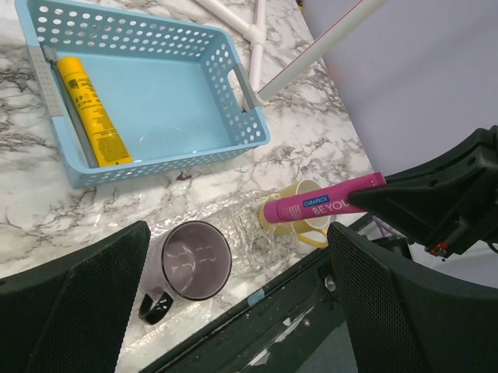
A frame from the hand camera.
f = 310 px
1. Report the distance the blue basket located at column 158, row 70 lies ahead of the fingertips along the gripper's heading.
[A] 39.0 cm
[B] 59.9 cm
A
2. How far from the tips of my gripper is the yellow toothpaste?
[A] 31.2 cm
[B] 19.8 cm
A
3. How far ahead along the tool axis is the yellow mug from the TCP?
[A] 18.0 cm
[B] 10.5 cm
A
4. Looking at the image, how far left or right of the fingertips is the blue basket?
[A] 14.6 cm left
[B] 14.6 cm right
A
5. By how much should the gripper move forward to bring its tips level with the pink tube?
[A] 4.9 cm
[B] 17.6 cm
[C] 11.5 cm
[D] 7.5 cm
C
